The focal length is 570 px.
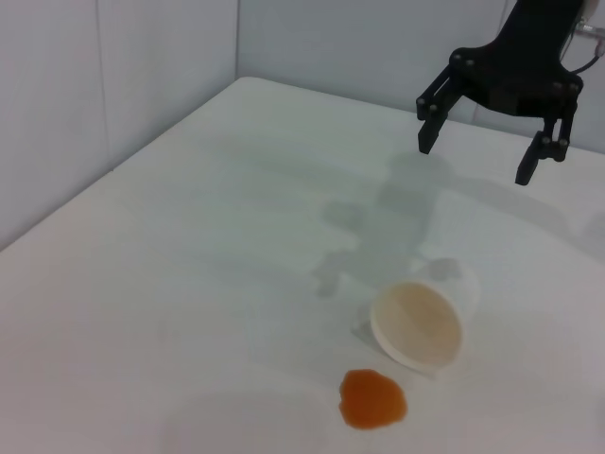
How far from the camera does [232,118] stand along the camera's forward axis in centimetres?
78.4

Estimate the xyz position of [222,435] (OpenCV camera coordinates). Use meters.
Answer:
(-0.047, 0.132, 0.371)

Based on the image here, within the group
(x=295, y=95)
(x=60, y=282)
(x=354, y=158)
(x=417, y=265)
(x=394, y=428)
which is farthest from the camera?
(x=295, y=95)

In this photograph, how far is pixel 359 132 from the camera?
31.52 inches

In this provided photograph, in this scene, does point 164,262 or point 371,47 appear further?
point 371,47

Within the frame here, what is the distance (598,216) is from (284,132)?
15.69 inches

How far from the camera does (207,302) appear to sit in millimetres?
474

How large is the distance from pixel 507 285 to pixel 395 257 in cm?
10.6

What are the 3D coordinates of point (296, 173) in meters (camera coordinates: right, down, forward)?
(0.000, -0.066, 0.679)

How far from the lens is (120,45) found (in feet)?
1.943

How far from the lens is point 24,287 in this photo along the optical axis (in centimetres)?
46.2

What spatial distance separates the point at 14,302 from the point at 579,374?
1.457ft

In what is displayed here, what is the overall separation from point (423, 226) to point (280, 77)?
0.407 metres

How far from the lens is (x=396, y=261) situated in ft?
1.826

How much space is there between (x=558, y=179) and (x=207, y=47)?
0.498 meters

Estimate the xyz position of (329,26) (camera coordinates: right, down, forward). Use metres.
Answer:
(0.048, -0.295, 0.839)

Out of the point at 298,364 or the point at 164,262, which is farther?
the point at 164,262

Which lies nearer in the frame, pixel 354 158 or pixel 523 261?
pixel 523 261

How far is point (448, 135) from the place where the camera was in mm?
831

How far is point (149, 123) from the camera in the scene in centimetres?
69.3

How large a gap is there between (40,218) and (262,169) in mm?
247

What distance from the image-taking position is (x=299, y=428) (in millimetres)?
383

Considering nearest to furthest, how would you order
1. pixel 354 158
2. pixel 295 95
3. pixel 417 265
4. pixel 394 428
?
pixel 394 428 < pixel 417 265 < pixel 354 158 < pixel 295 95
